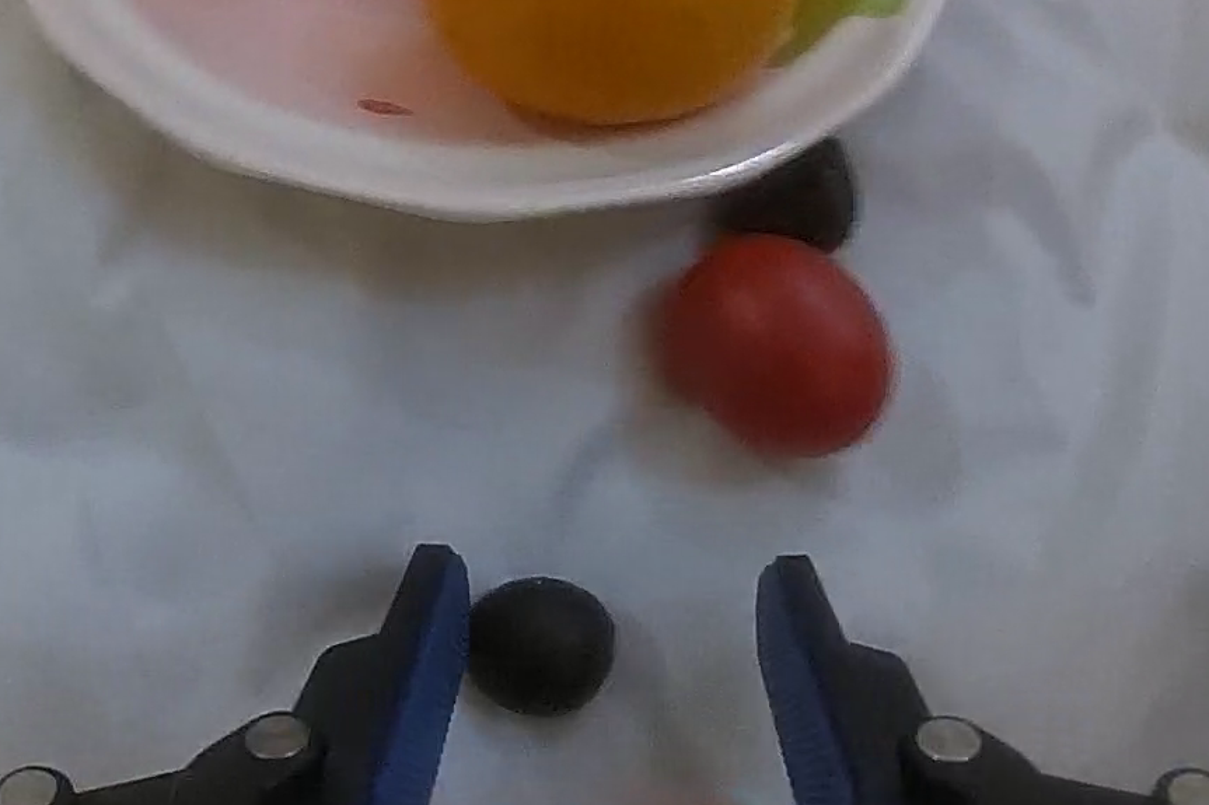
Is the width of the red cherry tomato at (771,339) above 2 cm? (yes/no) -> Yes
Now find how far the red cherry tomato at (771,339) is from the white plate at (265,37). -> Approximately 10.1 cm
